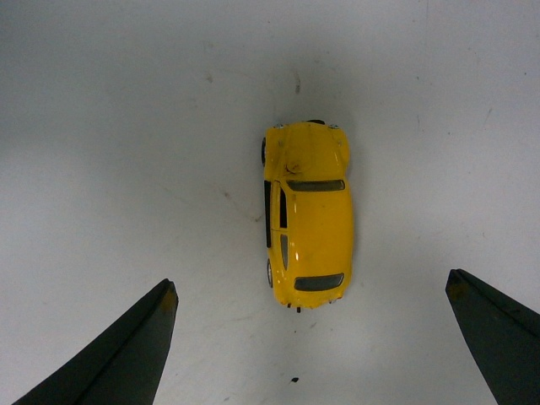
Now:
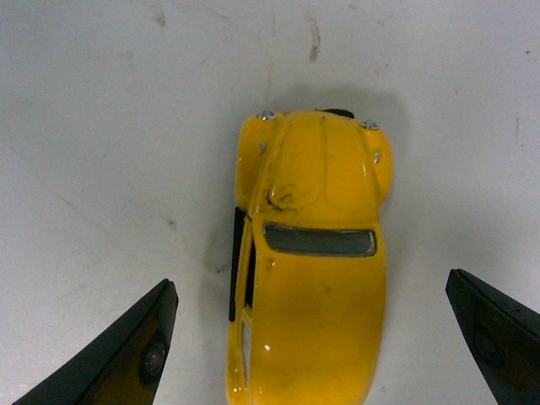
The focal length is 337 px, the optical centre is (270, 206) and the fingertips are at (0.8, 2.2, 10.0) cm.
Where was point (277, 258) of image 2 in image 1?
[297, 194]
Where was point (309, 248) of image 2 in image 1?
[312, 189]
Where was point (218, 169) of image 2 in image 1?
[251, 161]
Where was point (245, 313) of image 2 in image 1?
[282, 229]
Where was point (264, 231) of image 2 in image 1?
[287, 184]
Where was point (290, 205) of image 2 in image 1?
[298, 170]
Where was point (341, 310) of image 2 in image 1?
[331, 217]
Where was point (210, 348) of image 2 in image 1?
[257, 267]
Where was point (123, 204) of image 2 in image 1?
[197, 186]
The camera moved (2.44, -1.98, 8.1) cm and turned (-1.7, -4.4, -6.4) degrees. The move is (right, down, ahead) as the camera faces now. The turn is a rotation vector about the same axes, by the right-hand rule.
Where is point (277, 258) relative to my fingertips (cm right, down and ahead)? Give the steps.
In image 1: (297, 194)
Lens distortion: small
With the camera's turn undone = (297, 194) rotated by (1.7, 4.4, 6.4) degrees = (325, 188)
Shift in y = 188 − 258 = -70 px
Pixels from centre = 188 − 206 = -18 px
Depth = (focal length × move down − pixels from centre × move ahead) / shift = (337 × (-1.98) − (-18) × 8.1) / (-70) = (-667.26 − (-145.8)) / (-70) = -521.46 / (-70) = 7.4 cm
Right of the camera = (x − centre x) × depth / focal length = (277 − 270) × 7.4 / 337 = 0.2 cm
Down from the camera = (y − centre y) × depth / focal length = (258 − 206) × 7.4 / 337 = 1.1 cm
Offset = (right, down, depth) − fingertips = (0.2, 1.1, 7.4) − (0.8, 2.2, 10.0) = (-0.6, -1.1, -2.6) cm
If I closed now, would that point be between the fingertips? no
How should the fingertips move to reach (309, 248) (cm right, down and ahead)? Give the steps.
In image 1: (312, 189)
Lens distortion: small
With the camera's turn undone = (312, 189) rotated by (1.7, 4.4, 6.4) degrees = (341, 185)
Shift in y = 185 − 248 = -63 px
Pixels from centre = 185 − 206 = -21 px
Depth = (focal length × move down − pixels from centre × move ahead) / shift = (337 × (-1.98) − (-21) × 8.1) / (-63) = (-667.26 − (-170.1)) / (-63) = -497.16 / (-63) = 7.9 cm
Right of the camera = (x − centre x) × depth / focal length = (309 − 270) × 7.9 / 337 = 0.9 cm
Down from the camera = (y − centre y) × depth / focal length = (248 − 206) × 7.9 / 337 = 1.0 cm
Offset = (right, down, depth) − fingertips = (0.9, 1.0, 7.9) − (0.8, 2.2, 10.0) = (0.1, -1.2, -2.1) cm
If I closed now, would that point be between the fingertips? no
